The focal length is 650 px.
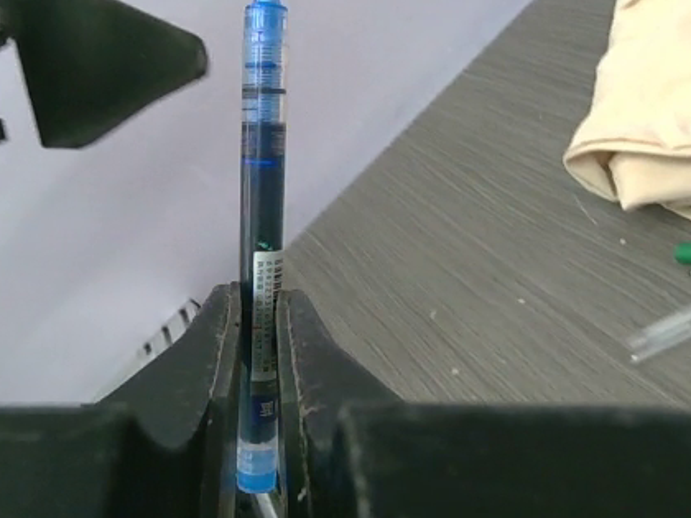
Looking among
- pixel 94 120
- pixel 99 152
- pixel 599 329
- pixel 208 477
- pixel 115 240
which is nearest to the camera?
pixel 208 477

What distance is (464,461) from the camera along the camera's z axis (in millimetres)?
34

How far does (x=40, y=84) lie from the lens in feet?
0.714

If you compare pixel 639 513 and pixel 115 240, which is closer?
pixel 639 513

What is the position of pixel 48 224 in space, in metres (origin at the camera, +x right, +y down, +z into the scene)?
(-0.305, -0.035, 0.633)

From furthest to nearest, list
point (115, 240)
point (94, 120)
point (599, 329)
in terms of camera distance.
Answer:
1. point (115, 240)
2. point (599, 329)
3. point (94, 120)

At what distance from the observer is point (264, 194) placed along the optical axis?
0.457 feet

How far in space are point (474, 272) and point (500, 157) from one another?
116 millimetres

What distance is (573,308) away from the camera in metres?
0.426

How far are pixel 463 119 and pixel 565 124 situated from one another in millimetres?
112

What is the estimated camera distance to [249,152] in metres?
0.138

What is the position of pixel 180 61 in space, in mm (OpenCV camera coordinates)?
(-53, -63, 199)

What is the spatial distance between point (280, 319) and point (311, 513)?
66 mm

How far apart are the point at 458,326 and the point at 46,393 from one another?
1.632 ft

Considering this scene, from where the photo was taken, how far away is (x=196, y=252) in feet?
2.339

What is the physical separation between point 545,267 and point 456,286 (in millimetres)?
68

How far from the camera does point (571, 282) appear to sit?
0.439 metres

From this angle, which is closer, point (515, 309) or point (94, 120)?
point (94, 120)

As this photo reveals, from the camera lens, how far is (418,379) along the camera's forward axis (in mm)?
468

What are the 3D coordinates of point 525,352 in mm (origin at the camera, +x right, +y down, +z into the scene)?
(113, 59, 428)

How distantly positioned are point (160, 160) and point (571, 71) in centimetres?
39.6

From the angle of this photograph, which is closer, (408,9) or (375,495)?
(375,495)

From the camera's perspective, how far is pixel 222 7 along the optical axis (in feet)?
2.004
